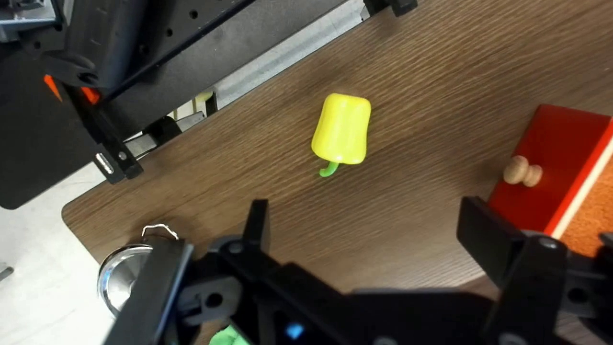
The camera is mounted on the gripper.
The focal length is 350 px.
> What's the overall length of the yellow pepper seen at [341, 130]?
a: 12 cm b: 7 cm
b
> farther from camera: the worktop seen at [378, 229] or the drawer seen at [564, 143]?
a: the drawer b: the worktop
b
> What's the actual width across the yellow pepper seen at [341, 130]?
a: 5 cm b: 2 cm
a
